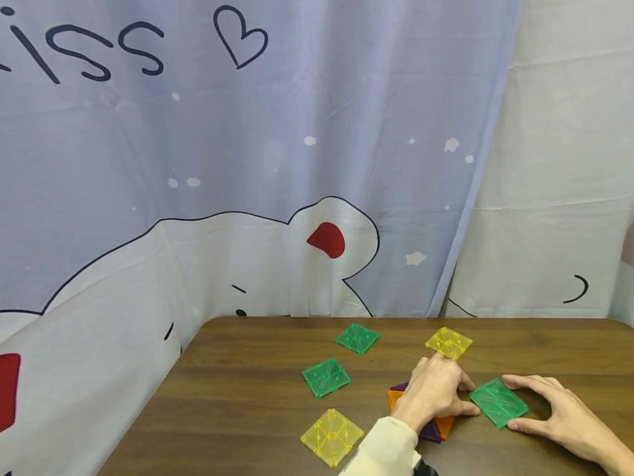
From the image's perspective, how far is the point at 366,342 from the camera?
2.347 feet

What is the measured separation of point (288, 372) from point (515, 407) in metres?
0.425

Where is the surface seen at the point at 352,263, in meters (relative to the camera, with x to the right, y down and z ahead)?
(0.081, 0.063, 0.725)

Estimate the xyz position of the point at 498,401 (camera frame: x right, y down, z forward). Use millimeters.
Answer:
(323, 323, 545)

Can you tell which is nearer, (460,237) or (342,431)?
(342,431)

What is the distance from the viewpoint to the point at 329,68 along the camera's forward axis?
0.533 meters

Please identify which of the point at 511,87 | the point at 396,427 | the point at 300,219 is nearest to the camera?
the point at 396,427

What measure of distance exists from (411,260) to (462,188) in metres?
0.196

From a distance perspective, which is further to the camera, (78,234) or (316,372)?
(316,372)

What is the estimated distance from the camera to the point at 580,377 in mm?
563

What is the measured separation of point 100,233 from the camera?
60.3 cm

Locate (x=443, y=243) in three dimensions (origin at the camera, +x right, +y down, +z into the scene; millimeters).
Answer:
(271, 12, 668)

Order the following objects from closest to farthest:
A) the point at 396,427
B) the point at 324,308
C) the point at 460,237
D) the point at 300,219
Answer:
the point at 396,427 → the point at 460,237 → the point at 300,219 → the point at 324,308

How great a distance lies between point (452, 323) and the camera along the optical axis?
0.746 meters

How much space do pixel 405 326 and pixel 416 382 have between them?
0.830 ft

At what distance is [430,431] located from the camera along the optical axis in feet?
1.659

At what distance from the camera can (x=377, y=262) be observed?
0.715 metres

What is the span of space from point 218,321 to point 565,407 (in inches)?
29.69

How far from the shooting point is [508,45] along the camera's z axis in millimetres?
480

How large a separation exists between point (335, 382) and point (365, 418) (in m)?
0.093

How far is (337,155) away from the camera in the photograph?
0.606 meters

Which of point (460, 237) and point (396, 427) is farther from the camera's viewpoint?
point (460, 237)

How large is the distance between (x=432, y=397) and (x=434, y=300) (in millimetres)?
300
